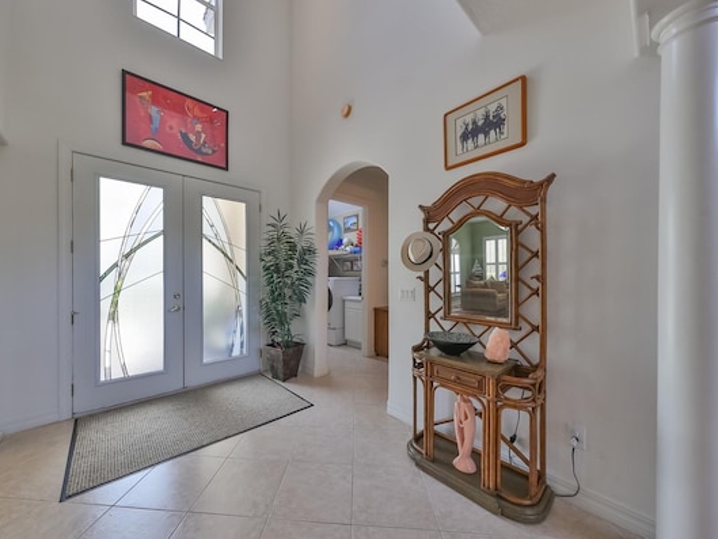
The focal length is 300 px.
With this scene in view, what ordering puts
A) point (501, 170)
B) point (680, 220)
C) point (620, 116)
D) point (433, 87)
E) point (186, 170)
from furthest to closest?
point (186, 170) → point (433, 87) → point (501, 170) → point (620, 116) → point (680, 220)

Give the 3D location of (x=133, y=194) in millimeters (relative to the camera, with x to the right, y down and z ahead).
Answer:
(-2191, -716, 2717)

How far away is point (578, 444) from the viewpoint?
173 centimetres

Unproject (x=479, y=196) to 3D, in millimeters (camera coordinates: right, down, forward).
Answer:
(763, -473, 2045)

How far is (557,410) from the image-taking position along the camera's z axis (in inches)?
70.9

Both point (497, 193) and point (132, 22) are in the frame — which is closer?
point (497, 193)

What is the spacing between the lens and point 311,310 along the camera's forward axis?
3.63 m

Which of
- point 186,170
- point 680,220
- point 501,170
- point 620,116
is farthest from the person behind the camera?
point 186,170

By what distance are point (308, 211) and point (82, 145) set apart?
7.20 feet

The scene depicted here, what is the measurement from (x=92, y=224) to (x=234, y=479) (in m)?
2.43

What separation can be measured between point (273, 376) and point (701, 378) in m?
3.29

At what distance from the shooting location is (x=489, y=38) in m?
2.14

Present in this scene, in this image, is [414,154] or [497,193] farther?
[414,154]

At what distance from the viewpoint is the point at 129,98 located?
8.87 feet

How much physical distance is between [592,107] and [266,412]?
122 inches

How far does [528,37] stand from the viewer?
6.43ft

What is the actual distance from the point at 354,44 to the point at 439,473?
12.4 ft

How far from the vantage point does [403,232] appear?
2622 millimetres

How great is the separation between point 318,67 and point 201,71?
4.33 ft

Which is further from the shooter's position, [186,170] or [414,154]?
[186,170]

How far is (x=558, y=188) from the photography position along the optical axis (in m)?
1.83

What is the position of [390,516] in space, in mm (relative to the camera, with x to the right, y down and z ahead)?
(146, 1271, 1534)

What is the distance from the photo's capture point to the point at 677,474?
1286mm
